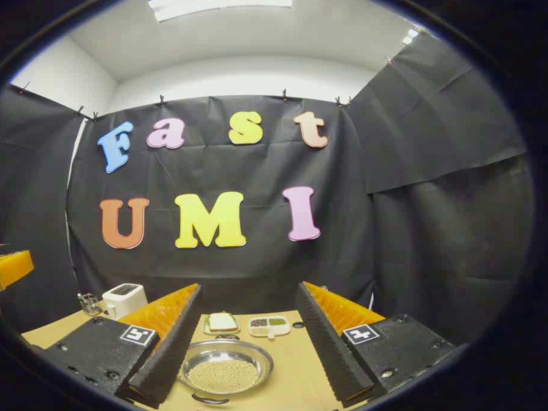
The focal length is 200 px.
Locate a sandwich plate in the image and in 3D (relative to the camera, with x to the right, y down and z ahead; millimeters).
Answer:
[220,322], at (-192, 523, 603)

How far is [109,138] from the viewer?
0.806 meters

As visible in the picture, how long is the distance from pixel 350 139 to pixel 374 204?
1.667ft

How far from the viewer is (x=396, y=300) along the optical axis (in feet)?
2.344

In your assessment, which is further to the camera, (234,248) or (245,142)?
(245,142)

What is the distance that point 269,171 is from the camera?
1.044 m

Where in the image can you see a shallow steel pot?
(224, 369)

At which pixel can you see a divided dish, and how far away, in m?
(269, 326), 0.618 m

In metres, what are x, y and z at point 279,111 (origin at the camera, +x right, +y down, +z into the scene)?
(0.058, -0.728, 1.168)

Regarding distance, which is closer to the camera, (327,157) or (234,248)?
(234,248)

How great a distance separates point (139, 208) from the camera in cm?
83.0

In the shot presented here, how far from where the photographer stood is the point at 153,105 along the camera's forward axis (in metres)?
0.989

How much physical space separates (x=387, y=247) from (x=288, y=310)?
65.0 cm

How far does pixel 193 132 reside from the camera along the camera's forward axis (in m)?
1.021

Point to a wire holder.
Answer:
(88,303)

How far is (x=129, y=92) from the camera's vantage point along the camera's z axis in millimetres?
1370

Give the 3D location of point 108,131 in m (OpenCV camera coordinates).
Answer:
(-1.027, -0.567, 0.794)

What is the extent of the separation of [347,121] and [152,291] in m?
1.719

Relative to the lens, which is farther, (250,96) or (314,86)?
(314,86)

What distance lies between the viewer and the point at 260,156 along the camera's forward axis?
3.496ft

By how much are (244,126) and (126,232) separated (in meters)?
0.990

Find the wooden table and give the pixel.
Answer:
[293, 375]
